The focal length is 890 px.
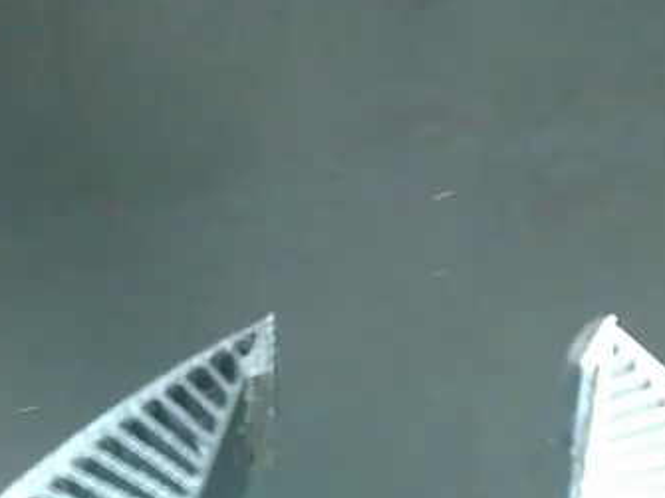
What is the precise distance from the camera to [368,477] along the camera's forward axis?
1.153ft

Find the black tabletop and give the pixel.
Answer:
[362, 38]

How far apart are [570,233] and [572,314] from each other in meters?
0.03

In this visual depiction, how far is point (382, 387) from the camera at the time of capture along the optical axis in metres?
0.35

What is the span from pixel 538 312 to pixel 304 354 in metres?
0.09

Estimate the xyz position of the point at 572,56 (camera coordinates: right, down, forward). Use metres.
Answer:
(0.087, -0.070, 0.320)

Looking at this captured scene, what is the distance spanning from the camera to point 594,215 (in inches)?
12.42

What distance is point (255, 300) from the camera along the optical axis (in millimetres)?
362

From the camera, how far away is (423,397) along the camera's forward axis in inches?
13.49

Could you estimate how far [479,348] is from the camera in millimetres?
333

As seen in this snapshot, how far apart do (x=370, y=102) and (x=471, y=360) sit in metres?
0.11

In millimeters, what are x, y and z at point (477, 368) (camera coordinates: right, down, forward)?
(54, 44, 334)

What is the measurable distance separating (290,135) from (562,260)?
0.12 meters

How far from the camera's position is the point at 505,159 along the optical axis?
1.073 ft

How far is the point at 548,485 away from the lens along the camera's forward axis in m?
0.33
